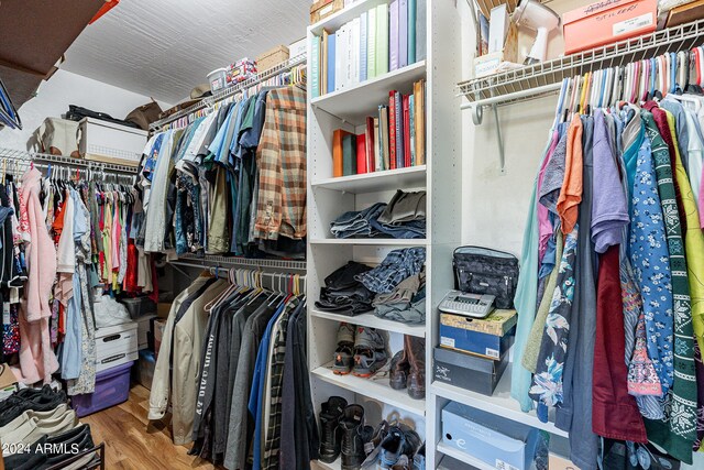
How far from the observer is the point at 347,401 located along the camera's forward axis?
5.17 ft

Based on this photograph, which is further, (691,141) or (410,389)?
(410,389)

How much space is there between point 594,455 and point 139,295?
120 inches

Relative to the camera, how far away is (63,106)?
256 cm

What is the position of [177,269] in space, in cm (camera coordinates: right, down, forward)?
(-154, 30, 280)

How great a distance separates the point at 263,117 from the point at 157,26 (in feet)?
4.13

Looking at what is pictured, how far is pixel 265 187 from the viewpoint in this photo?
4.55 ft

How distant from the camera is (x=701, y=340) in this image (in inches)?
26.8

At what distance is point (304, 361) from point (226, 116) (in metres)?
1.29

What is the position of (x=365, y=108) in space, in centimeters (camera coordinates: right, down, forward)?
(6, -59, 149)

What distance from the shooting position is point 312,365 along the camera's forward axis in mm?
1459

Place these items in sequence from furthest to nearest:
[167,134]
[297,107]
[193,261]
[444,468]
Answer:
[193,261] → [167,134] → [297,107] → [444,468]

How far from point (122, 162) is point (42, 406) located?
1.83 metres

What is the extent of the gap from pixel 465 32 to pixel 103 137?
2.65 metres

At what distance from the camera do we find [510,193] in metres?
1.30

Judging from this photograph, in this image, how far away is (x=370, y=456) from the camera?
4.43 feet

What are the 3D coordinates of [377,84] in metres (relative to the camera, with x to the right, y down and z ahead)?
(0.10, -0.60, 1.26)

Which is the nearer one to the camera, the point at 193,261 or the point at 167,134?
the point at 167,134

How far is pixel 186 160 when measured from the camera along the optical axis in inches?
64.7

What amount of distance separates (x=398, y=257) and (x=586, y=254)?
76 cm

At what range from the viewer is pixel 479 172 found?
4.50 ft

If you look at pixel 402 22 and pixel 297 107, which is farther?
pixel 297 107

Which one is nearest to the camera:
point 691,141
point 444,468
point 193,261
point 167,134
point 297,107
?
point 691,141
